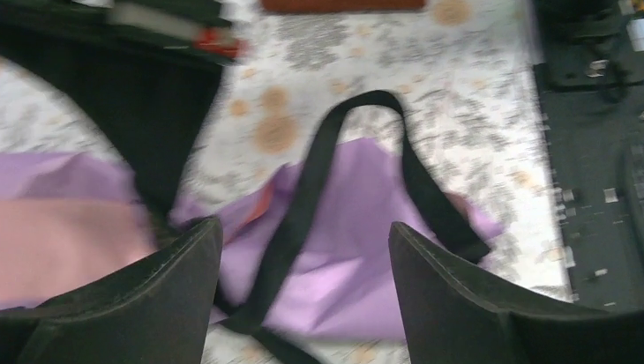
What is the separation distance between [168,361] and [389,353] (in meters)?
0.22

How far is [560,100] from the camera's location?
325mm

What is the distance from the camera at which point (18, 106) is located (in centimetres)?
46.4

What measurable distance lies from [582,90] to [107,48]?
356 millimetres

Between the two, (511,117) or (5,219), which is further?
(511,117)

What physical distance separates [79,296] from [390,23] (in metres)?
0.40

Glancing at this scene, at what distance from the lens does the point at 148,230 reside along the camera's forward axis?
0.30 m

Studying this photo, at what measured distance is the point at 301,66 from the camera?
0.40 metres

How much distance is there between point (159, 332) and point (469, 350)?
67 millimetres

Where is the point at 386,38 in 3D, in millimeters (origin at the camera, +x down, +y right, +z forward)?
(-149, 67, 392)

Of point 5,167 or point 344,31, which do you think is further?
point 344,31

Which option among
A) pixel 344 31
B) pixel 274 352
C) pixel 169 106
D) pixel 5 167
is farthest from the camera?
pixel 344 31

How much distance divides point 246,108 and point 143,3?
272 mm

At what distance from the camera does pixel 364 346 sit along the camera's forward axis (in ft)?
0.91

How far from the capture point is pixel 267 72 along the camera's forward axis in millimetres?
405

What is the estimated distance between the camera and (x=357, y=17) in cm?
41.2

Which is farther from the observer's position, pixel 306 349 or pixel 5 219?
pixel 306 349

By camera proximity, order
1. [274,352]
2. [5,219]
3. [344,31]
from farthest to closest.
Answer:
[344,31]
[274,352]
[5,219]

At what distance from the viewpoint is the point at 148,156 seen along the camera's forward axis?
0.17m

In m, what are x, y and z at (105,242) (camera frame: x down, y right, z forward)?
(0.043, -0.153, 0.262)

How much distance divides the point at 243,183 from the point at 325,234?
115 millimetres

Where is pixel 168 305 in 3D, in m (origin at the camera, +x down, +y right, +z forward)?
(0.030, -0.037, 0.091)

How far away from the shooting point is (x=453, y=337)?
84mm
